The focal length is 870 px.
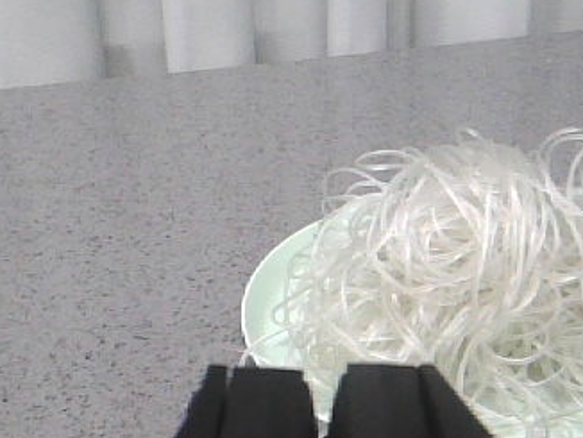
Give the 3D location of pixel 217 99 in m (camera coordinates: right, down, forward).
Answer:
(-0.055, -0.088, 0.650)

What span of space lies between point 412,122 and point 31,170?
25.0 cm

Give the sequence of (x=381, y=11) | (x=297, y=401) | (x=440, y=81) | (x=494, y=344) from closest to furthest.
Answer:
1. (x=297, y=401)
2. (x=494, y=344)
3. (x=440, y=81)
4. (x=381, y=11)

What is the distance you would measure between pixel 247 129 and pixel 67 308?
219 millimetres

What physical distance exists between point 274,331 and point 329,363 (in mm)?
47

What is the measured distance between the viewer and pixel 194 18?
0.69 m

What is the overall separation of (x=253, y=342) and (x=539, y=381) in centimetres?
11.4

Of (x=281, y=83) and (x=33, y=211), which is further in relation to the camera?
(x=281, y=83)

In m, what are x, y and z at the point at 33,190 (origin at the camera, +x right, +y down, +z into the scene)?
(-0.154, -0.017, 0.533)

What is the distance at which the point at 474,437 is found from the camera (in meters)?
0.09

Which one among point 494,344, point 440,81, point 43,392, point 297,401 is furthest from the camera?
point 440,81

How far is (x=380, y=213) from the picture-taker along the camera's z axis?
0.33 m

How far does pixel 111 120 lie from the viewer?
24.48 inches

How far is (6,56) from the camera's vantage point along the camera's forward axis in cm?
67.4

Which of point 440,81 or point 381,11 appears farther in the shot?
point 381,11

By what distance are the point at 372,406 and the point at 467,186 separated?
0.23m

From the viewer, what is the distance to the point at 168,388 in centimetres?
36.5

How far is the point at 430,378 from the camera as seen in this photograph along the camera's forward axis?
0.360 feet

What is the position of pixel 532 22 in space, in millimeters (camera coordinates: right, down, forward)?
(209, -171, 759)

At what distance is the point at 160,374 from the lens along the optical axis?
37.4 centimetres

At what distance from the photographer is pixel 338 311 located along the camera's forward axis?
1.092ft

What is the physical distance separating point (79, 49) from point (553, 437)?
0.51 meters

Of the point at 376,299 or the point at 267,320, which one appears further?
the point at 267,320
